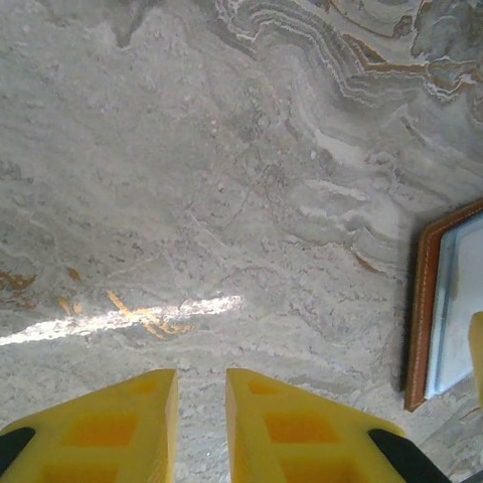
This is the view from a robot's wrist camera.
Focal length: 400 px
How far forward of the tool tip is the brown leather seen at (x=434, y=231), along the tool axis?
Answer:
89 millimetres
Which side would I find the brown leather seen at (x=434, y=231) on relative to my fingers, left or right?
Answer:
Right
